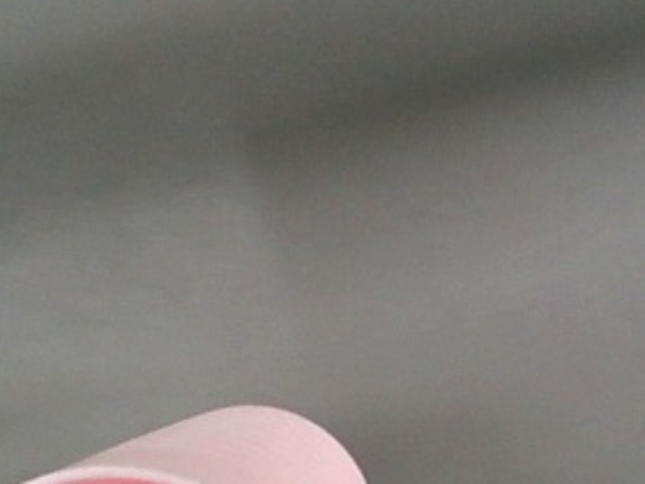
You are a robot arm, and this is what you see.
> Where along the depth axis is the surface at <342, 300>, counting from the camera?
Approximately 52.9 centimeters
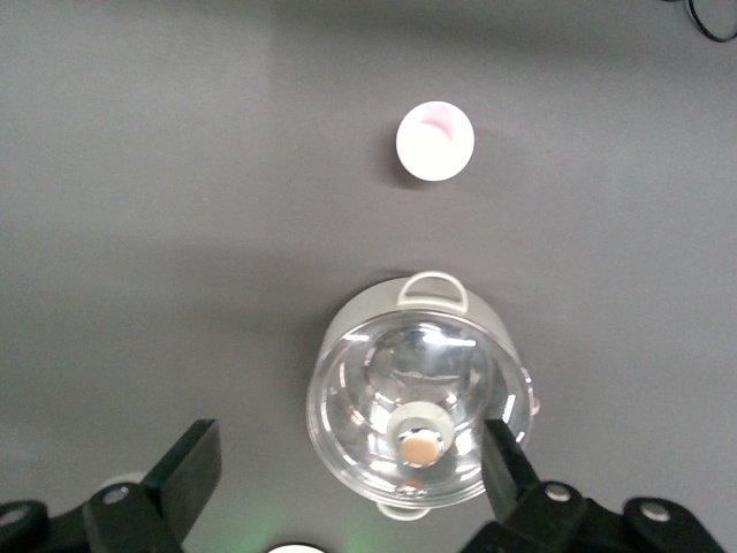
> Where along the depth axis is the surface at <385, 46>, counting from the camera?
Approximately 50.8 centimeters
